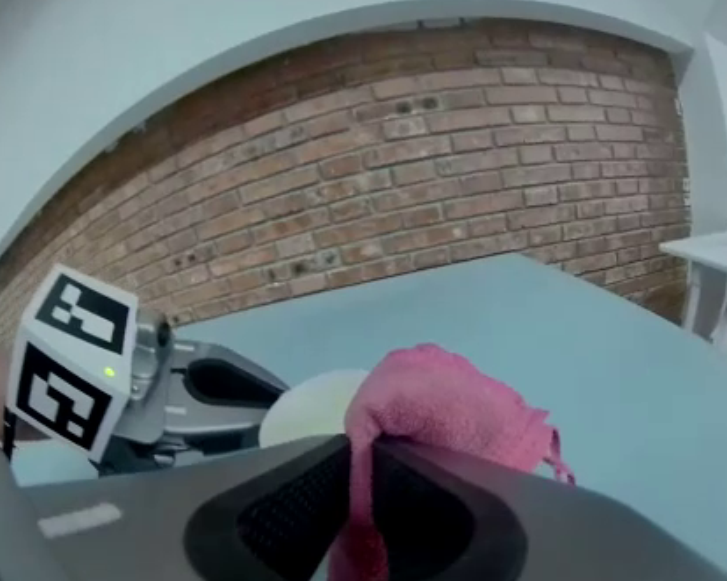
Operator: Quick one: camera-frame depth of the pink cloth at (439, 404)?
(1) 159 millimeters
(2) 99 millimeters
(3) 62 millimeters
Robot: 2
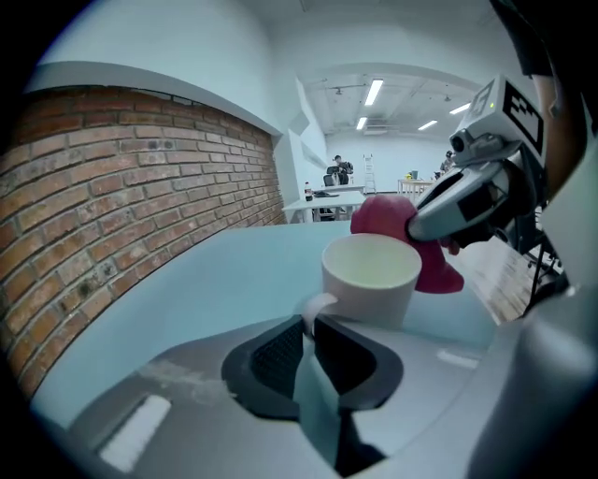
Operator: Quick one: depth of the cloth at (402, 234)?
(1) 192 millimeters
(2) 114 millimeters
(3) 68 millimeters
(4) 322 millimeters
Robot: 2
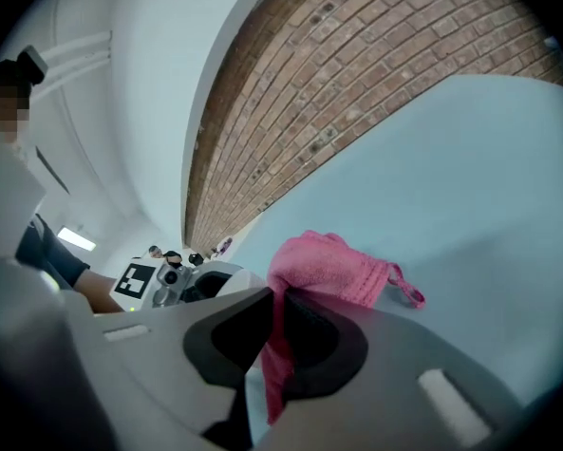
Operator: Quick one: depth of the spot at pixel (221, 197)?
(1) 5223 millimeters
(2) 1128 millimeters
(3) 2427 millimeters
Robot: 2
